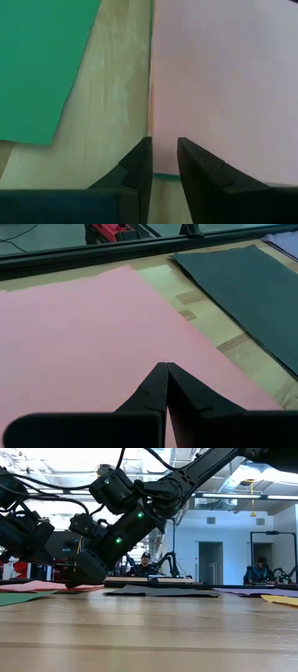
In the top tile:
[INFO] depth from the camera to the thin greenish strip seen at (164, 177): 121 mm
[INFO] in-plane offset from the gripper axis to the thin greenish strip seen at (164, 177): left by 1 mm and down by 22 mm
